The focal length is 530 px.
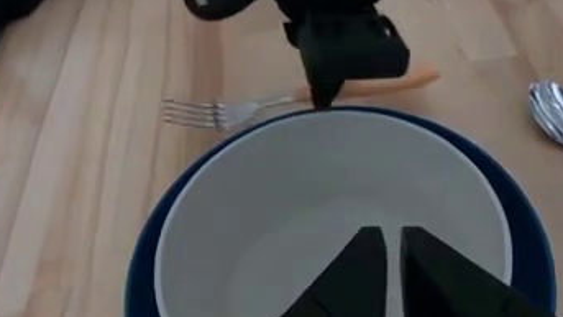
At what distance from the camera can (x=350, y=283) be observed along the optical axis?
3.03 inches

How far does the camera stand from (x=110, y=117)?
42.1 cm

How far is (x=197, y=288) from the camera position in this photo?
0.863 ft

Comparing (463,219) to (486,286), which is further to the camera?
(463,219)

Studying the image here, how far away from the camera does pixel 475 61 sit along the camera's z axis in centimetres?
39.5

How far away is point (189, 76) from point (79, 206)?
0.145m

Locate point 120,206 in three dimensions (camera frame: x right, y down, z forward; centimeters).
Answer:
(-10.1, 3.1, 35.3)

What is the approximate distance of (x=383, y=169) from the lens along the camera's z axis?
30.5cm

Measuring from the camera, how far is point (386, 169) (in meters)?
0.304

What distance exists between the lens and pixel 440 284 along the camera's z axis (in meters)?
0.078

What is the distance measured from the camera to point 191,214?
27.6 centimetres

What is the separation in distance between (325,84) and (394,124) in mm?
46

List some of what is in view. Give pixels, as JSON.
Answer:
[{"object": "orange-handled fork", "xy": [388, 84]}]

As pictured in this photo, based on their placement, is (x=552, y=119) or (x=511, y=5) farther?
(x=511, y=5)

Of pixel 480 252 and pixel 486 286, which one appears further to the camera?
pixel 480 252

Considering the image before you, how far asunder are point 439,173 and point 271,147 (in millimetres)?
94

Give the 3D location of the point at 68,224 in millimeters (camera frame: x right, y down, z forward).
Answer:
(-131, 41, 347)

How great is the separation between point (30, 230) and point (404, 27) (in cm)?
31.4
